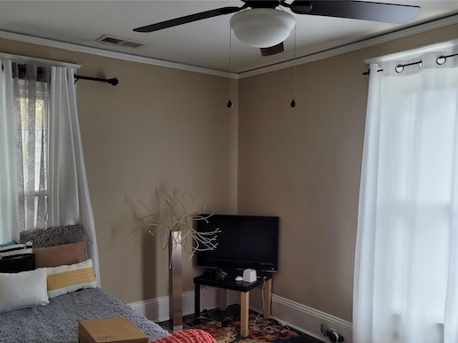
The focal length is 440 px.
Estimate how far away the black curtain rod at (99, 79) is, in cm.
362.5
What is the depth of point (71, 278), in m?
3.076
